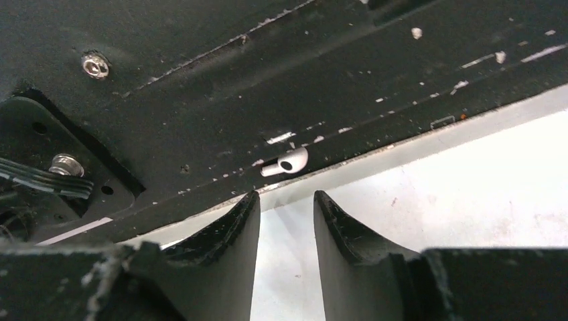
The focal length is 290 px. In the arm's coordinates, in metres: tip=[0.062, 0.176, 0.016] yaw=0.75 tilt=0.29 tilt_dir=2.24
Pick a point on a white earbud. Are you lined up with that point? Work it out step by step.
White earbud: pixel (288, 162)
Going straight down, the gripper lands at: (284, 173)
Error right in the picture: about 0.002 m
Error up in the picture: about 0.008 m
Picture right, in the arm's axes = (cos(yaw), sin(yaw)) = (cos(0.75), sin(0.75)) = (0.732, 0.682)
Picture up, in the arm's axes = (-sin(yaw), cos(yaw)) = (-0.682, 0.732)
Move = error right * picture right + error up * picture up = 0.002 * (0.732, 0.682) + 0.008 * (-0.682, 0.732) = (-0.004, 0.007) m
Target = tip + move = (0.062, 0.176) + (-0.004, 0.007) = (0.058, 0.183) m
Length of the move = sqrt((-0.004)^2 + 0.007^2) = 0.008 m
Lined up (within 0.02 m)? 0.008 < 0.02, so yes
